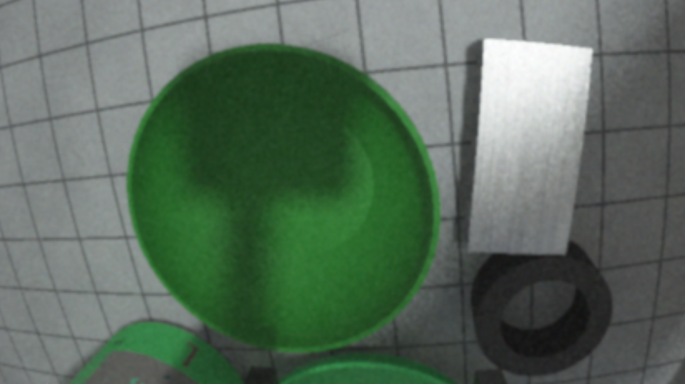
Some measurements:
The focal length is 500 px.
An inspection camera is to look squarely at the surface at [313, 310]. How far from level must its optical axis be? About 33 degrees
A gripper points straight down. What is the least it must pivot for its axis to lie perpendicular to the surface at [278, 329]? About 74 degrees
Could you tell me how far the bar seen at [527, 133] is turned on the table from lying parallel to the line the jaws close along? About 89 degrees
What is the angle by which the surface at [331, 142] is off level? About 0 degrees
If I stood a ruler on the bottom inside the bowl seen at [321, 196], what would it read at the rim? About 3.1 cm
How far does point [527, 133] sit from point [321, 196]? About 7.2 cm
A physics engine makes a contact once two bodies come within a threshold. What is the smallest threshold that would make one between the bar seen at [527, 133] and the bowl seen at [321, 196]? About 1.4 cm
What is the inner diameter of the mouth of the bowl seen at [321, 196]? About 9.3 cm
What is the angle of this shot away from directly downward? About 20 degrees
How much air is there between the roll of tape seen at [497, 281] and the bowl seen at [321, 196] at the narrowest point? About 2.6 cm
